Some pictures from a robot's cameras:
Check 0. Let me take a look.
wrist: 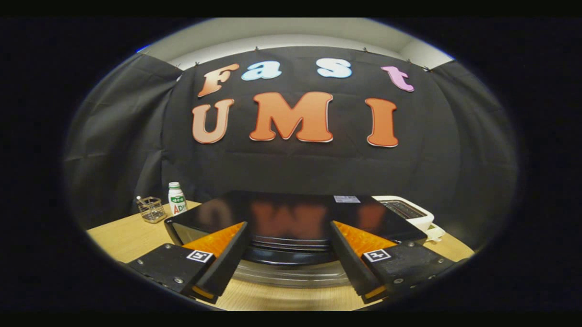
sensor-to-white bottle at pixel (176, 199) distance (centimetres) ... 38
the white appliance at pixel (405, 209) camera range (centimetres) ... 29
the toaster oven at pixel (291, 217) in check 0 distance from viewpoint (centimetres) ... 20
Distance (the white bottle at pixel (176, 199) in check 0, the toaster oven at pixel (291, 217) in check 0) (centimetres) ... 40
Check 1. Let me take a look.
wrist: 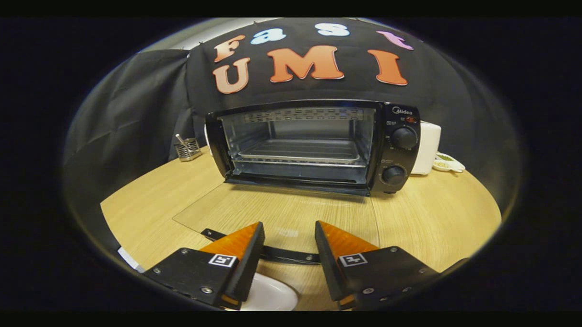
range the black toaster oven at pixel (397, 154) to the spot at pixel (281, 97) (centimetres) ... 72
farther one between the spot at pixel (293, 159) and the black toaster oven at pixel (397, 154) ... spot at pixel (293, 159)
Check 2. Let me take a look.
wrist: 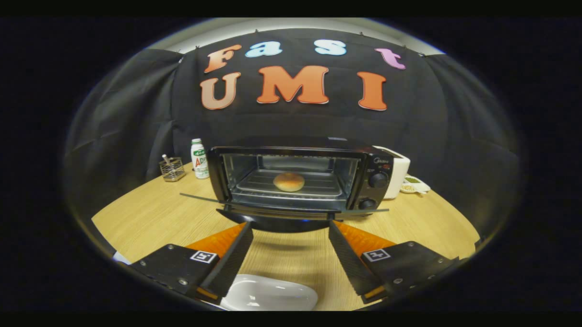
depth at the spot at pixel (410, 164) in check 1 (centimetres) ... 18
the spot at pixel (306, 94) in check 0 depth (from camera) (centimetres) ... 68
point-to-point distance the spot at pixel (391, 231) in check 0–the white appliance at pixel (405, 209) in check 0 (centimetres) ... 22
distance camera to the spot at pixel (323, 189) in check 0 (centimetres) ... 69
